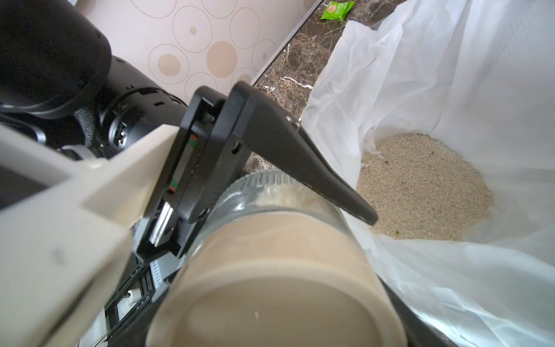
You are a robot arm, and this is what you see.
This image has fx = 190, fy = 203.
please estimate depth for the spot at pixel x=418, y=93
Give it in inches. 9.2
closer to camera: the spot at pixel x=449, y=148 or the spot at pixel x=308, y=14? spot at pixel x=449, y=148
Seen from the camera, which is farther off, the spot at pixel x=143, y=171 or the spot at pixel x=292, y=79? spot at pixel x=292, y=79
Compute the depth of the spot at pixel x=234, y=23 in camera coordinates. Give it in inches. 22.6
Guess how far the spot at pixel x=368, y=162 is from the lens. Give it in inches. 15.2
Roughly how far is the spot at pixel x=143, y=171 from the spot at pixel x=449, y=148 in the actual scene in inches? 18.4
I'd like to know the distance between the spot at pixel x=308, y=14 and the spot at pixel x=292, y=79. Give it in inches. 10.6
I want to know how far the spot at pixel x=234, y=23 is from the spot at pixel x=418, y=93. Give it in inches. 21.9
